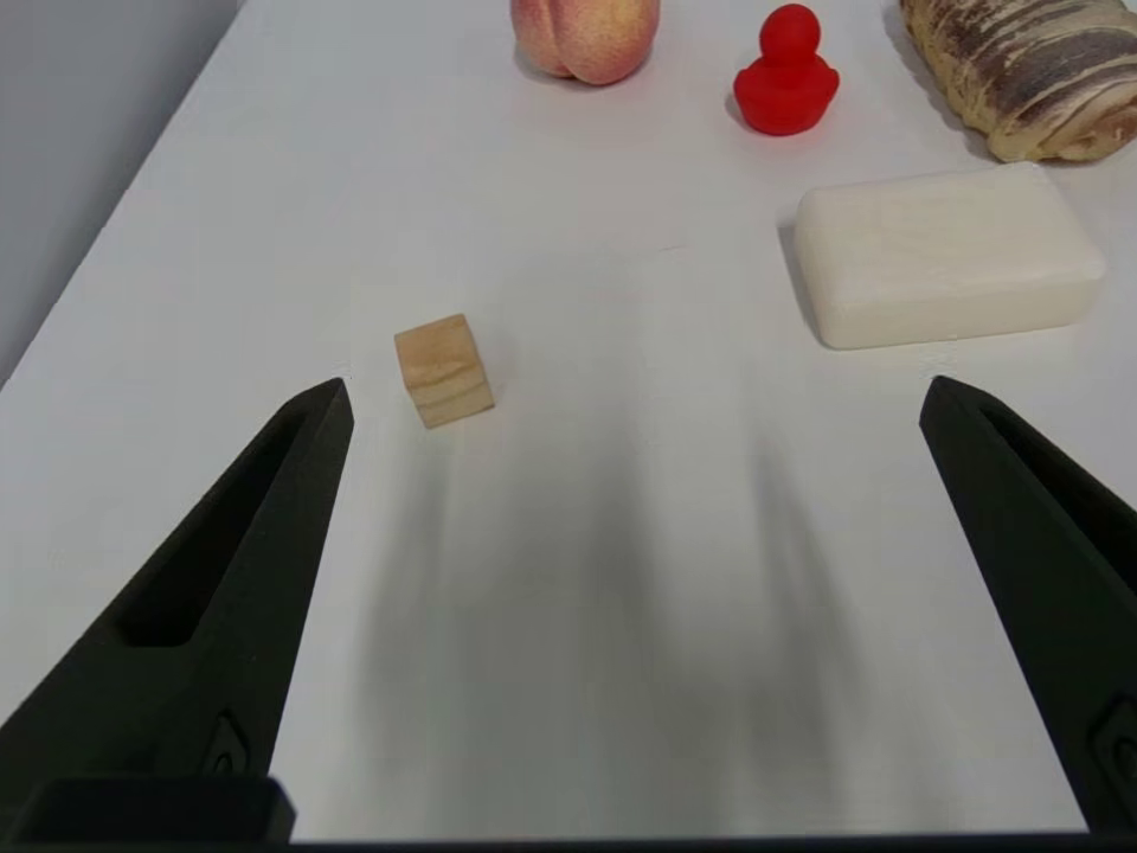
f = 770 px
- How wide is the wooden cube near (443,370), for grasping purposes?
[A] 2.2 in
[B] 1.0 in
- B
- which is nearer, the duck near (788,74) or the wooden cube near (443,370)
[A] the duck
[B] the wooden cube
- B
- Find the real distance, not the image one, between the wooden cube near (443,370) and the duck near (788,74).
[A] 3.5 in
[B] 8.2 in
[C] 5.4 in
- B
